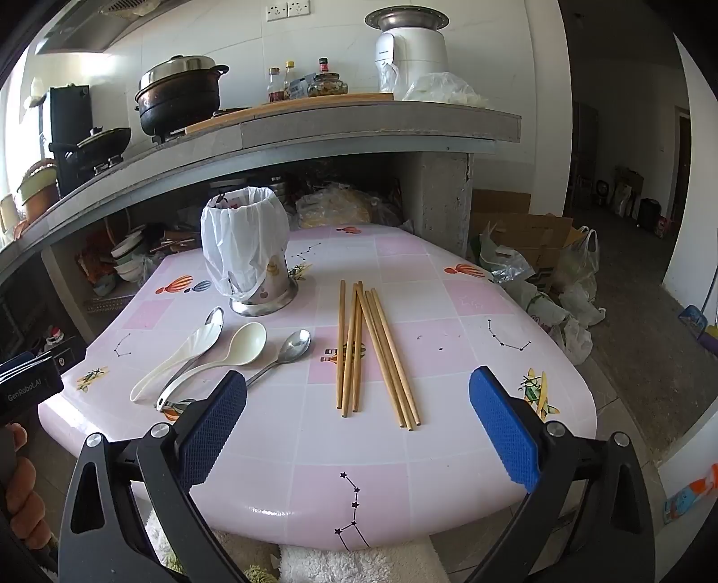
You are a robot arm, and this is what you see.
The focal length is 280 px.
Is the gap between the camera and the surface at (381, 455) smaller than 4 in?
Answer:
nope
How much distance separates the camera from the surface at (439, 115)? Measure in inches. Roughly is fine.
Answer:
18 in
Looking at this photo, what's the depth of the surface at (481, 89)? Measure in inches. Roughly is fine.
Answer:
33 in
Camera distance of the surface at (269, 250)? Measure in inches. Roughly is fine.
Answer:
14 in
Not the pixel distance, the real one: how far is the surface at (481, 89) from the surface at (269, 250)? Measure in inches. Roughly is fine.
Answer:
45 in
Distance from the surface at (439, 115) to the surface at (380, 486)? Measure in inches. Roughly is fine.
Answer:
24 in
When you look at this picture and think about how far things are from the camera, which would you say is nearer, the surface at (329, 480) or the surface at (417, 288)?
Answer:
the surface at (329, 480)
How far from the surface at (381, 455) is the surface at (329, 480)? Measure in inches. Roughly is fine.
Answer:
2 in
